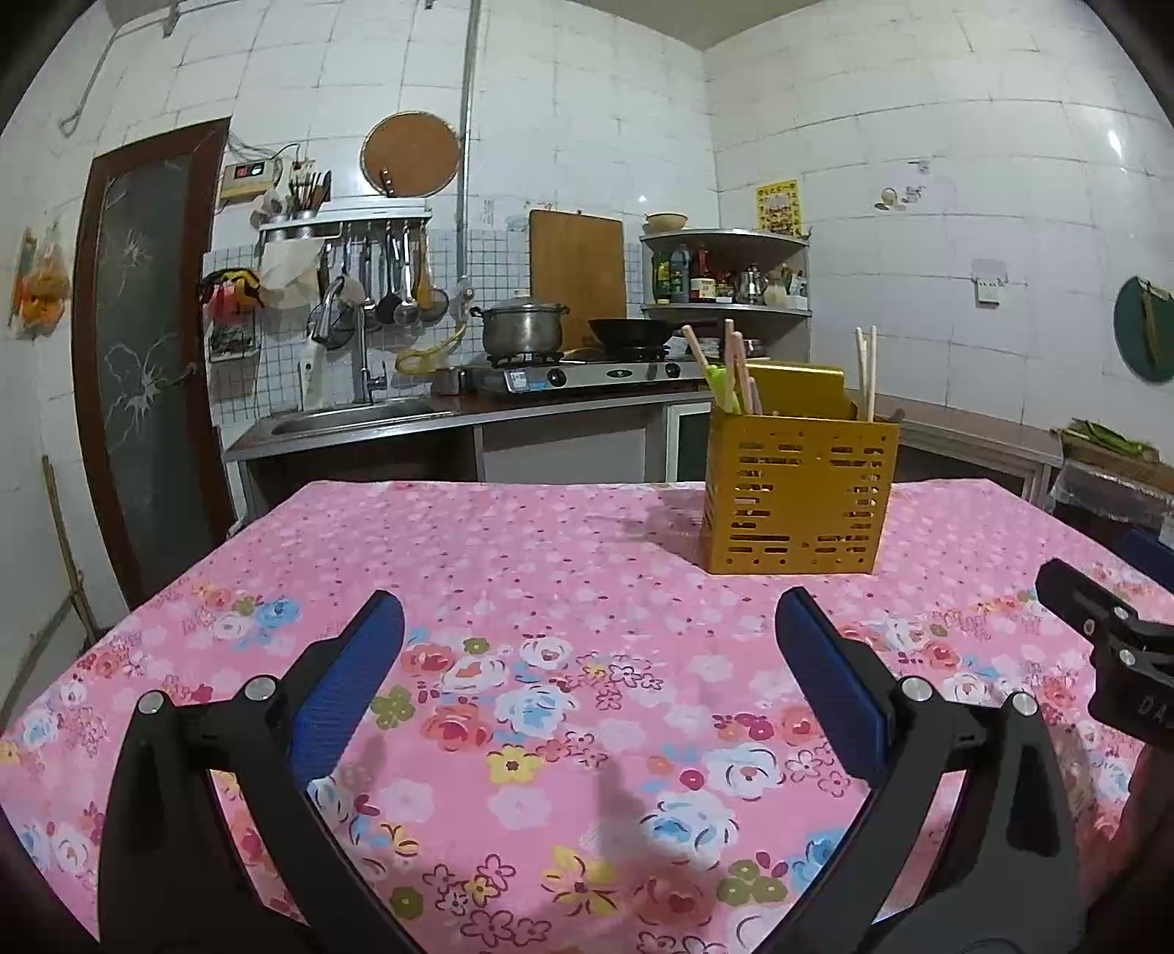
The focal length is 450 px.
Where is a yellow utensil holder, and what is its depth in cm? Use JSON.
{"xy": [797, 492], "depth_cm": 32.2}
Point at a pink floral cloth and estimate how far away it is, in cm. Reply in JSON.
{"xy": [588, 753], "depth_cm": 18.3}
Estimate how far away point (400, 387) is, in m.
1.44
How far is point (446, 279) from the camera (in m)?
1.45
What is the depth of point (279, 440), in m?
0.84
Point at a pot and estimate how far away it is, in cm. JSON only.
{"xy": [519, 326], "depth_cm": 125.6}
